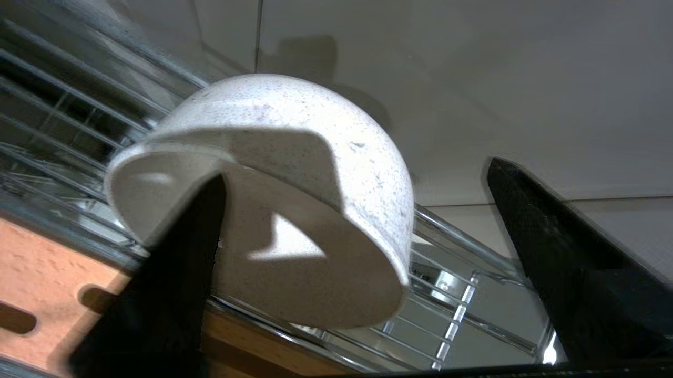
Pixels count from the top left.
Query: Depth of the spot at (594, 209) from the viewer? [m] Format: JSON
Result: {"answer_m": 0.255}
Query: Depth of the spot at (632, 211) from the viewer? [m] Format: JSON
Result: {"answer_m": 0.231}
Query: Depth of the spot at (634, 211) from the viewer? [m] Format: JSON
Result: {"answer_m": 0.230}
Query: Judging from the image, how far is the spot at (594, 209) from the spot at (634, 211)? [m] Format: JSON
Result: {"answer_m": 0.026}
